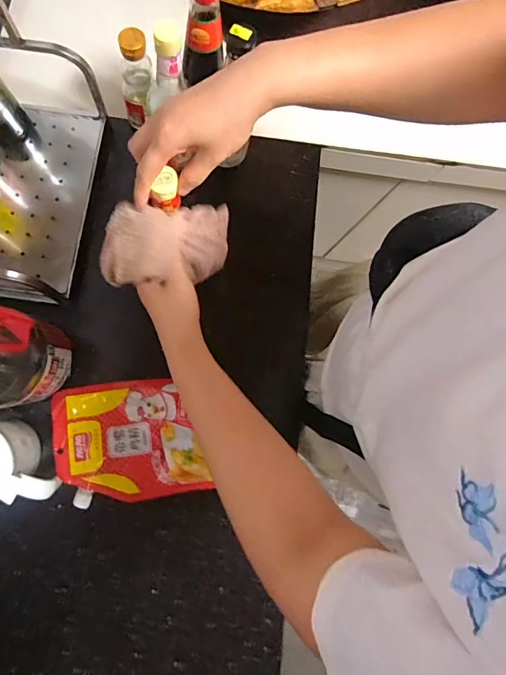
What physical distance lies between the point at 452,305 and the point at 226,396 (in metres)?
0.210

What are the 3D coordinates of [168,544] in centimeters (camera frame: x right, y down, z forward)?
(-12.3, 25.9, 58.7)

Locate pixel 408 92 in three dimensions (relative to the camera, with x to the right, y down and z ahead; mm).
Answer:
(113, -191, 318)

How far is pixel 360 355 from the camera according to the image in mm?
497

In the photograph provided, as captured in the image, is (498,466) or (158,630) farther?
(158,630)

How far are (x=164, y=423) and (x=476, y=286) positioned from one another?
1.324 feet

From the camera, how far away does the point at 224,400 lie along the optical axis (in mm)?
418

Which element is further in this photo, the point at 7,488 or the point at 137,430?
the point at 137,430

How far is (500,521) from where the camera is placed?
0.785 ft

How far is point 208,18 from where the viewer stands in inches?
17.27

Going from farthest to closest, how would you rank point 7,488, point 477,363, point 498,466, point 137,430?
point 137,430 → point 7,488 → point 477,363 → point 498,466

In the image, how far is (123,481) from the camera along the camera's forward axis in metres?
0.557

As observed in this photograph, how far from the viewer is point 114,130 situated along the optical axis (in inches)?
24.76

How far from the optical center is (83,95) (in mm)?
600

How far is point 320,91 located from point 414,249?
13.92 inches

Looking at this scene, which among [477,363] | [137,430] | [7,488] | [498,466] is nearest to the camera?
[498,466]

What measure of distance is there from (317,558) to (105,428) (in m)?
0.327

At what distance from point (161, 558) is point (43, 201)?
514 millimetres

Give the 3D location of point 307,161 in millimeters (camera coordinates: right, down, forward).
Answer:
(79, -296, 674)

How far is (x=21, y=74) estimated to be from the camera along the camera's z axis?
1.972ft

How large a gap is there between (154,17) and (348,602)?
877 millimetres

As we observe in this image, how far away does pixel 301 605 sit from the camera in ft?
1.100
